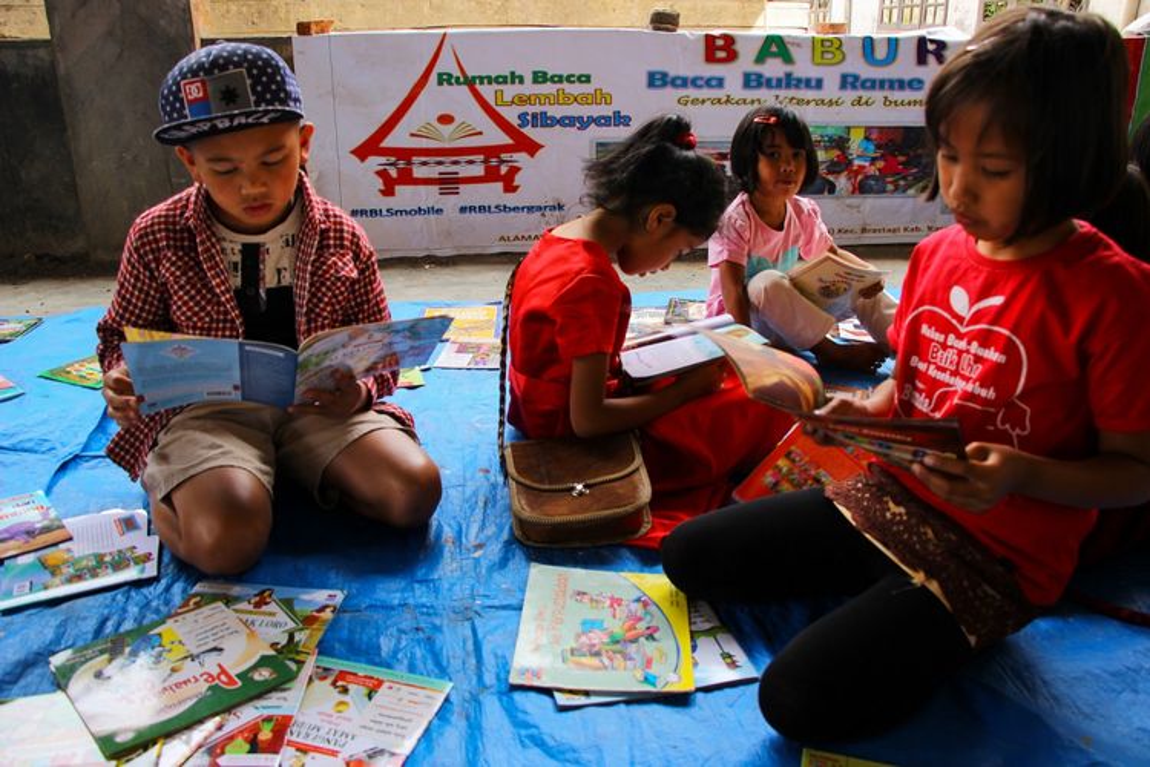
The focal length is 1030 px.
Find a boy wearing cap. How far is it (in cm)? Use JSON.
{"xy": [262, 296], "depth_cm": 152.5}
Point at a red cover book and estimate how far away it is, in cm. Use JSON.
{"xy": [801, 467], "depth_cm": 159.1}
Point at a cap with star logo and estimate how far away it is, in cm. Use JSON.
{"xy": [226, 92], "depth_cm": 133.7}
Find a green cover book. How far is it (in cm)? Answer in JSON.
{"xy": [166, 675], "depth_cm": 122.2}
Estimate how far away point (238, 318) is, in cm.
149.3
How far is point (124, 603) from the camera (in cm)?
137.3
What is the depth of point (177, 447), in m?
1.457
